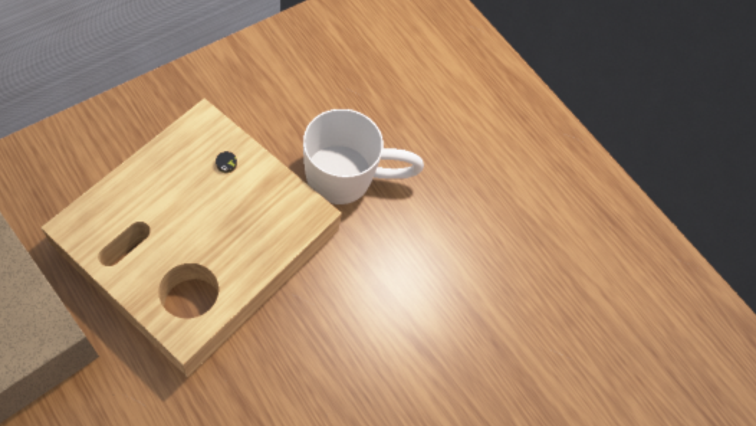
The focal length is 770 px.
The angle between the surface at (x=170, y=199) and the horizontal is 0 degrees.
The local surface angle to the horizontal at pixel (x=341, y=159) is 0 degrees.
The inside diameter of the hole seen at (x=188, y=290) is 5.0 centimetres.
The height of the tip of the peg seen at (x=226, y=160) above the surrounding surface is 0.7 centimetres.
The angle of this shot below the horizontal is 62 degrees.
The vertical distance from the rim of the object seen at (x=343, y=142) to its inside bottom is 5.5 centimetres.
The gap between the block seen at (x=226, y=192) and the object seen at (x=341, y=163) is 0.9 centimetres.
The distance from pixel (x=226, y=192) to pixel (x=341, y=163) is 12.2 centimetres.
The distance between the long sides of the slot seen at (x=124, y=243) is 1.9 centimetres.
